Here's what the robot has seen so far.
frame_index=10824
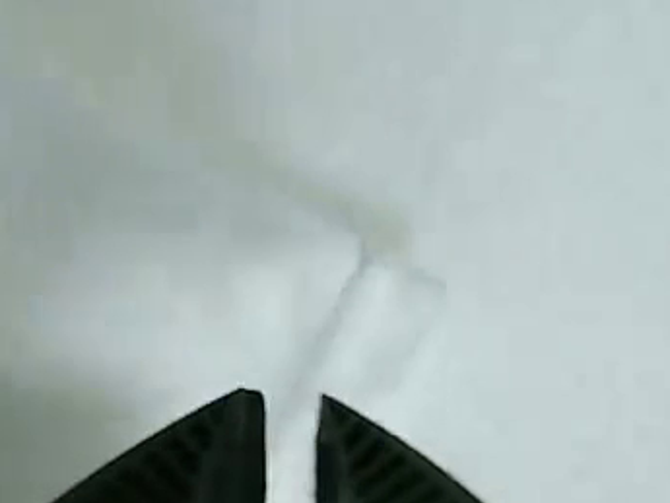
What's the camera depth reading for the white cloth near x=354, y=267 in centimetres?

approx. 19.0 cm

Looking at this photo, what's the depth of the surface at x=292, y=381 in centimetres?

approx. 18.8 cm

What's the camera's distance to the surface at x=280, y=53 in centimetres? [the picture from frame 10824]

approx. 19.0 cm

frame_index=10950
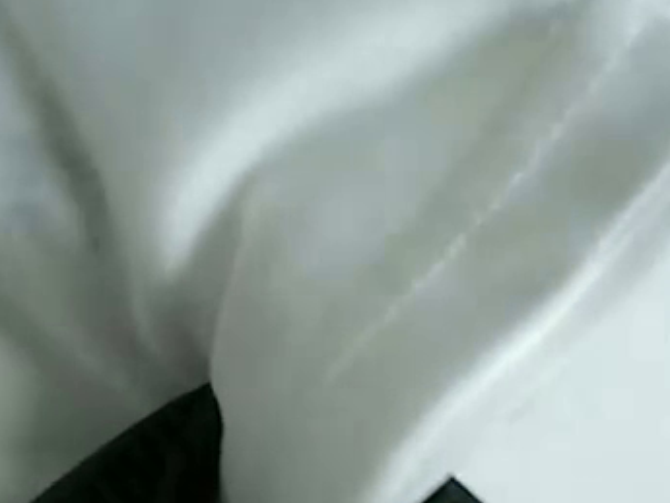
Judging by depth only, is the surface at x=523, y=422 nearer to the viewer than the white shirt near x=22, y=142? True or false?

false

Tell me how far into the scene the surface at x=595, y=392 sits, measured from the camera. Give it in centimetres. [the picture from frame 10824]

approx. 19.2 cm

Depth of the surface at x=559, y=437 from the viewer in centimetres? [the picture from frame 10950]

approx. 30.9 cm

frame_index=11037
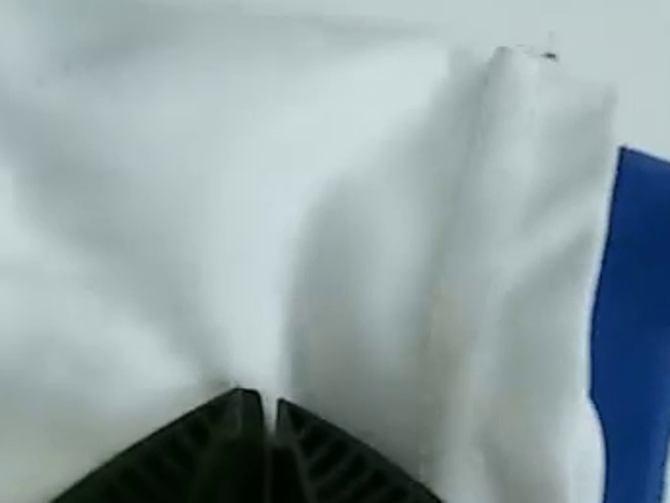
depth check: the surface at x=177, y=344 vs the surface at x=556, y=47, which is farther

the surface at x=556, y=47

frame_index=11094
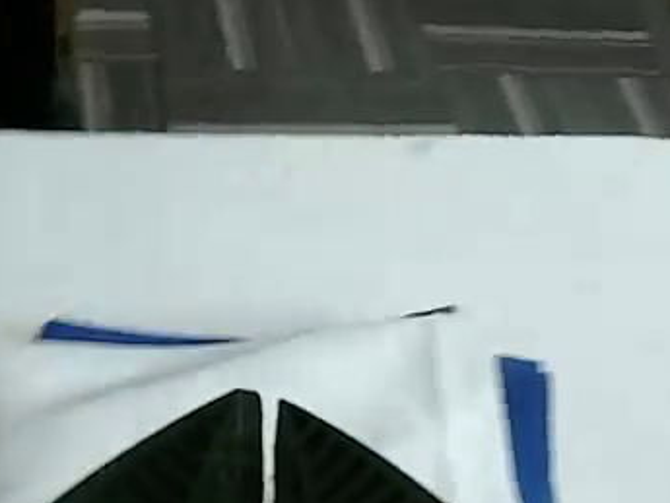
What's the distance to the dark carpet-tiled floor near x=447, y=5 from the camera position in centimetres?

approx. 164.0 cm

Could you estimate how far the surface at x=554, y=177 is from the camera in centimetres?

approx. 43.7 cm

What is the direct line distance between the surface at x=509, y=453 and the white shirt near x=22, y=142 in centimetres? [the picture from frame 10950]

approx. 18.9 cm

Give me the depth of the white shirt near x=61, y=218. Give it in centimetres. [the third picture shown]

approx. 15.1 cm

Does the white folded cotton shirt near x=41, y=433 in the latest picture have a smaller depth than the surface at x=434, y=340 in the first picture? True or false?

false

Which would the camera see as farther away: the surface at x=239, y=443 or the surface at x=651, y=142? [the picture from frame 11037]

the surface at x=651, y=142

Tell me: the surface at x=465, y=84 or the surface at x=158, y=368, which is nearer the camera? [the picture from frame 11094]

the surface at x=158, y=368

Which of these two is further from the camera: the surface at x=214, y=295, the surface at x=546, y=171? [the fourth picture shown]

the surface at x=546, y=171

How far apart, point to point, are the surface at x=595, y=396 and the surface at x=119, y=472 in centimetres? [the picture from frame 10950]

approx. 24.4 cm

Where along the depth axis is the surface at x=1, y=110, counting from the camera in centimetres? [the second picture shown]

approx. 20.0 cm

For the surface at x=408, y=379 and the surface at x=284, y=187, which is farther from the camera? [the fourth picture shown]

the surface at x=284, y=187

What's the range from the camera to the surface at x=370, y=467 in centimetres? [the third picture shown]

approx. 10.9 cm

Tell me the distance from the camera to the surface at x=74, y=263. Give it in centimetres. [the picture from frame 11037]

approx. 15.0 cm

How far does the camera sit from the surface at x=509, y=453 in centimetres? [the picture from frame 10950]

approx. 29.8 cm

